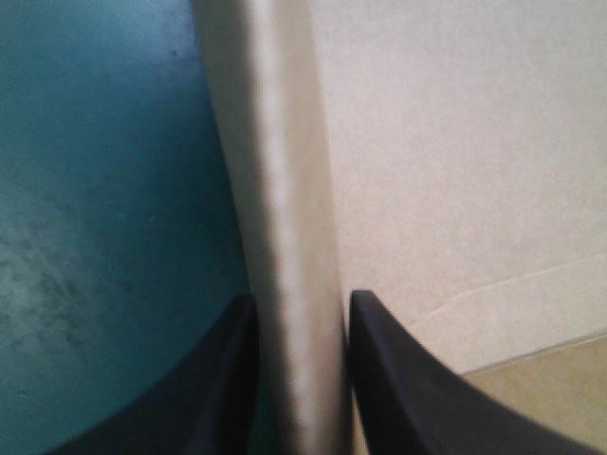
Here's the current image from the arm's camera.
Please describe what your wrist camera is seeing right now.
A long beige strip with a rounded, blurry edge runs from the top of the view down between my two dark gripper fingers. To its left is a dark teal surface, and to its right is a flat, pale beige area with a crease or edge near its lower part. Below that, a browner tan surface shows in the bottom right corner.

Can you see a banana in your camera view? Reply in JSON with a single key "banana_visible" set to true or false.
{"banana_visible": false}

What's the as-the-crow-flies distance from the spot near (x=96, y=190) to the surface at (x=349, y=159)?
approx. 0.087 m

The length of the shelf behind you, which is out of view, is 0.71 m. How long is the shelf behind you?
The shelf behind me is 0.71 m long.

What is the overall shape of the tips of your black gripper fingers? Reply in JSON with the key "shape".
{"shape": "tapered"}

Of the surface at (x=521, y=351) and the surface at (x=349, y=159), which is a longer way from the camera?
the surface at (x=521, y=351)

What's the depth of the spot near (x=96, y=190) in this frame?
approx. 0.161 m

